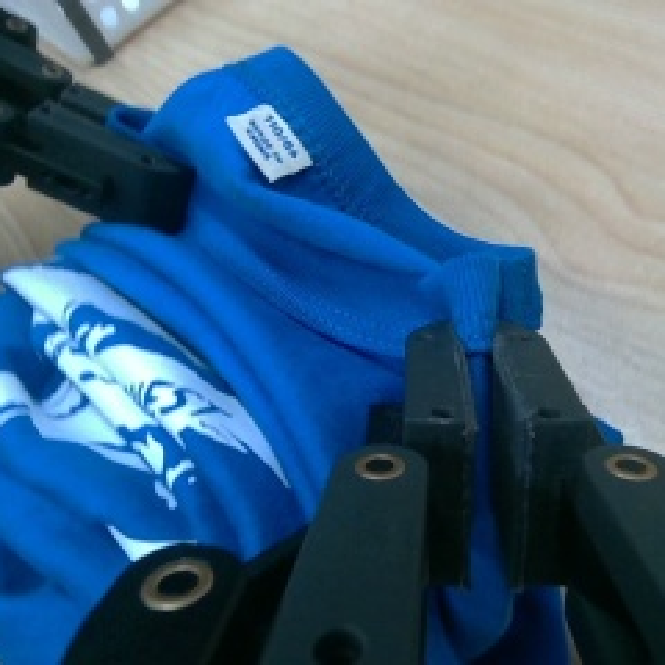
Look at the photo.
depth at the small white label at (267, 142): 0.124m
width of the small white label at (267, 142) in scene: 0.010m
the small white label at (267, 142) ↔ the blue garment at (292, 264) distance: 0.026m
